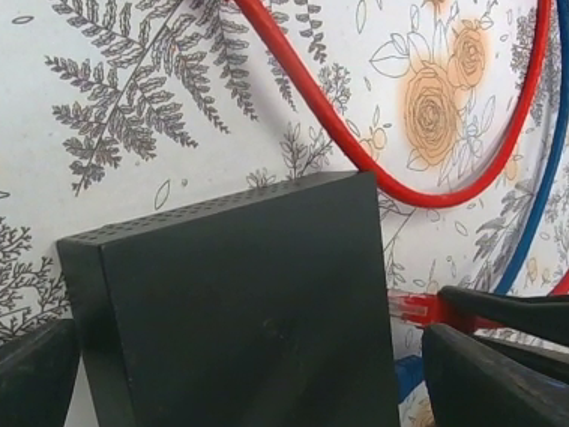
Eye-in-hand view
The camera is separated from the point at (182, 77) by 0.173 m.
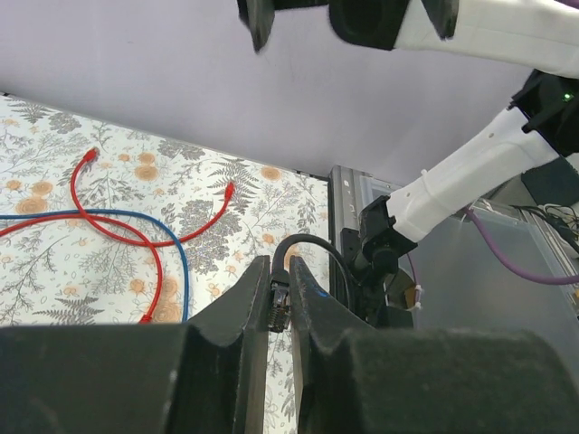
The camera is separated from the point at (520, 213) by 0.895 m.
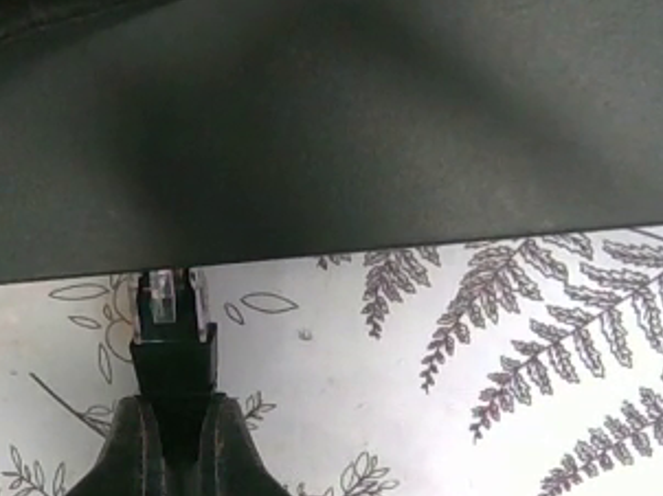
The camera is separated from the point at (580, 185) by 0.119 m.
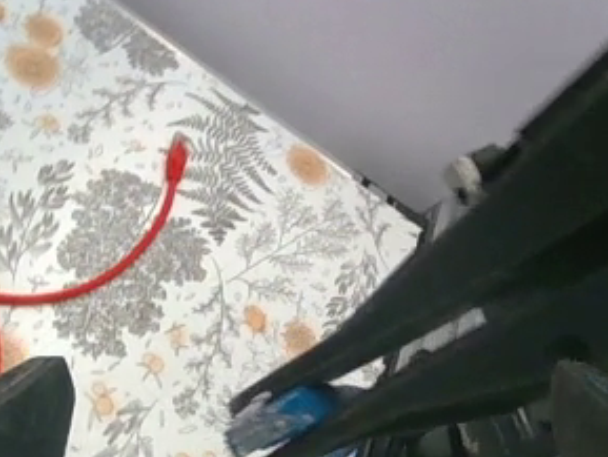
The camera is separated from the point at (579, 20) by 0.644 m.
